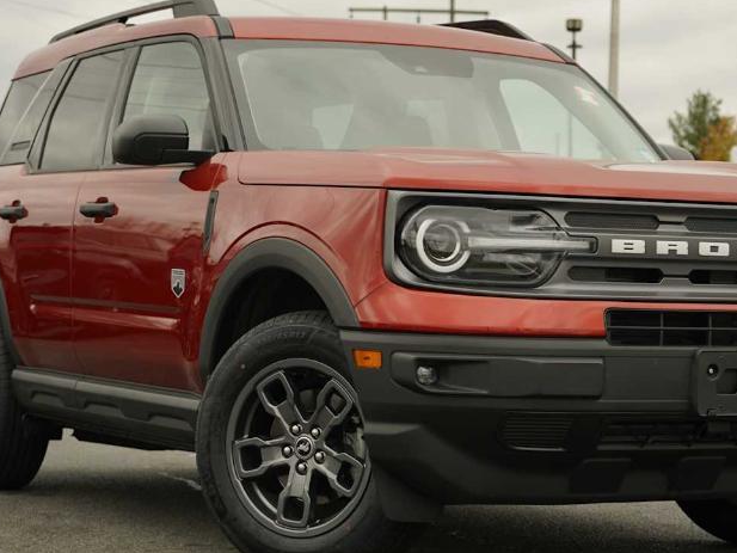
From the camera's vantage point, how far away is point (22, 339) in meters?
7.82

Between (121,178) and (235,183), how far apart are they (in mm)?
997

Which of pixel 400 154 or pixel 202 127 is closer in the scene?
pixel 400 154

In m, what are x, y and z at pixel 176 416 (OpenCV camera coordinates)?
(-0.69, 0.50, 6.38)

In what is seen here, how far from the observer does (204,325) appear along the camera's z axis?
6105mm

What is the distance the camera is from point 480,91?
699cm

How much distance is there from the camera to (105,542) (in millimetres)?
6535

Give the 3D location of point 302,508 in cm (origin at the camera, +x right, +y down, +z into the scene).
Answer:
(-21, 74, 561)

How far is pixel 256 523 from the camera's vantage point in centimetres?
565

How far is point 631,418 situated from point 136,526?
2572 millimetres

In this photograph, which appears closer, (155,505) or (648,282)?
(648,282)

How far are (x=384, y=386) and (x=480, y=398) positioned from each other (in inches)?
11.7

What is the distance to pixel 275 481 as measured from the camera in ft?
18.8

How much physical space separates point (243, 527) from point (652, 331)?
1482 mm

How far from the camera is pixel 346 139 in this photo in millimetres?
6384

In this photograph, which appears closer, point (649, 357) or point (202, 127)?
point (649, 357)

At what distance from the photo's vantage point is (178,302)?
6339mm

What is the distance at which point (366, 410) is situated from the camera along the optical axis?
17.2ft

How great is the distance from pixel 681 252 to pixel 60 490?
13.1ft

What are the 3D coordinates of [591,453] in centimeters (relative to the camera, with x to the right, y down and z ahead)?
(67, 53, 522)

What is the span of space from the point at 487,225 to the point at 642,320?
540mm
